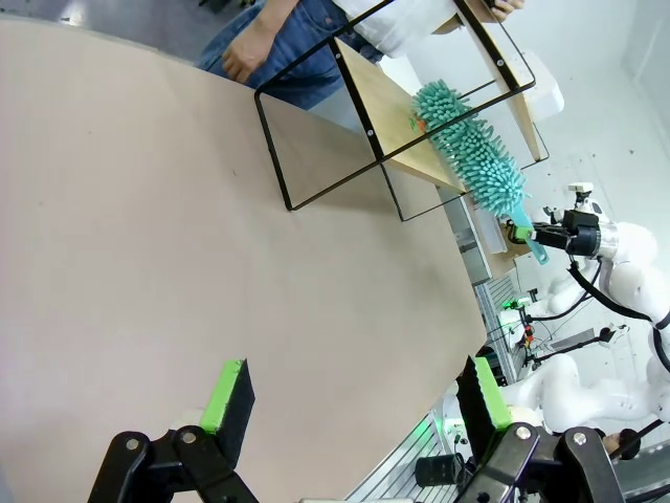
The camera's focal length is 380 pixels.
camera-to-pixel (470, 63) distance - 87 in
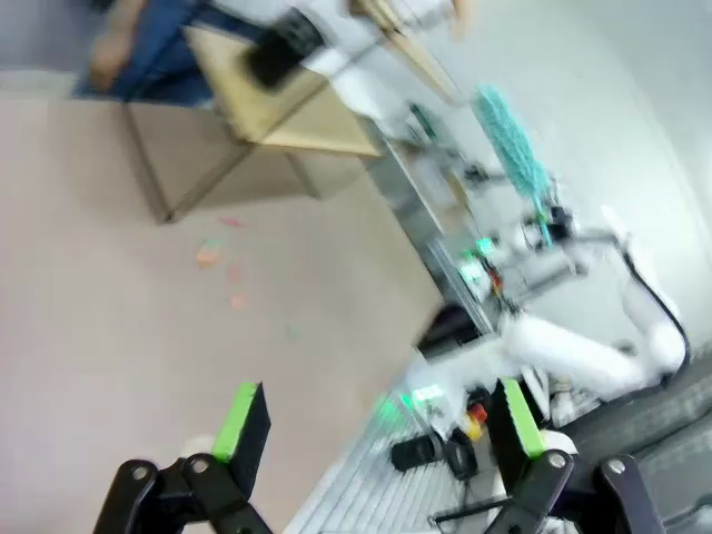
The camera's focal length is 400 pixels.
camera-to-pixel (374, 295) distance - 35 in
